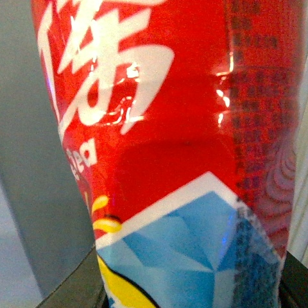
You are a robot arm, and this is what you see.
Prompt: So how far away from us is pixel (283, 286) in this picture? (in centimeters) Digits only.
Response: 6.4

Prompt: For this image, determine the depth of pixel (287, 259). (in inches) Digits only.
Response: 2.8

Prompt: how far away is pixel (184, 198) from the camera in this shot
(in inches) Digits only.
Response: 2.3

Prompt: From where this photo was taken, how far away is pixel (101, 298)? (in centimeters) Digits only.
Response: 6.1

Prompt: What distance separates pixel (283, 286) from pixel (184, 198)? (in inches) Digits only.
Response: 1.4

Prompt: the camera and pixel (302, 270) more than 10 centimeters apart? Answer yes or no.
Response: no

